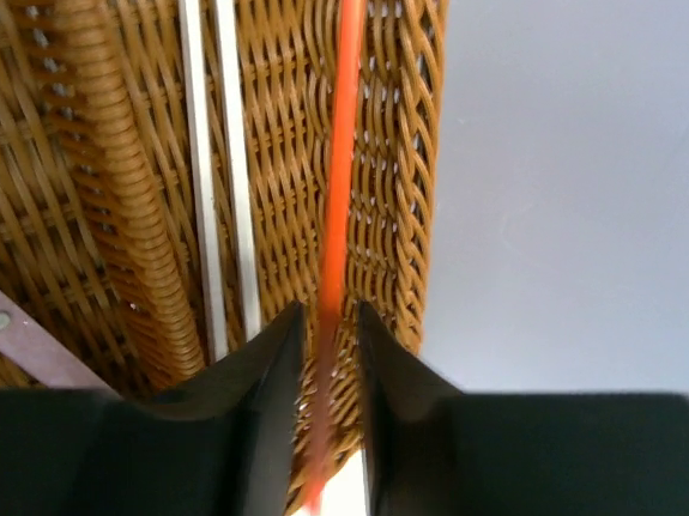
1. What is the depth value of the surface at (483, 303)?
27.6 centimetres.
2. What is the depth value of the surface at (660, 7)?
16.2 centimetres.
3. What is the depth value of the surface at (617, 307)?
21.9 centimetres.
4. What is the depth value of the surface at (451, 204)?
26.2 centimetres.
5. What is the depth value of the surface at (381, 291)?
20.8 centimetres.
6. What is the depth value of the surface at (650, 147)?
18.2 centimetres.
